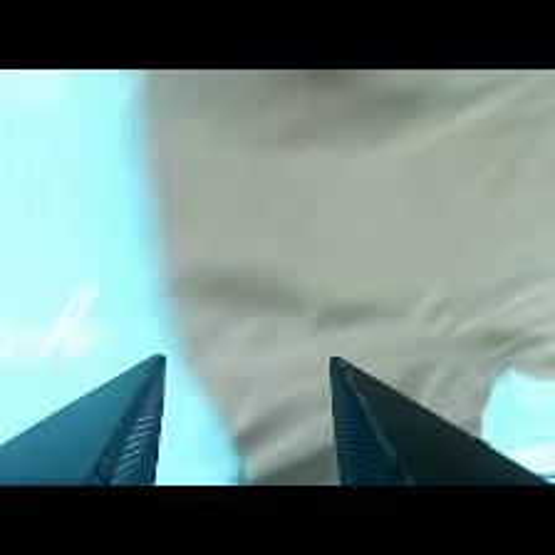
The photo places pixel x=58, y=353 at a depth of ten inches.
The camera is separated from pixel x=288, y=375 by thirteen inches.
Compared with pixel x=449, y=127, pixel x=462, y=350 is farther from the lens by four inches.
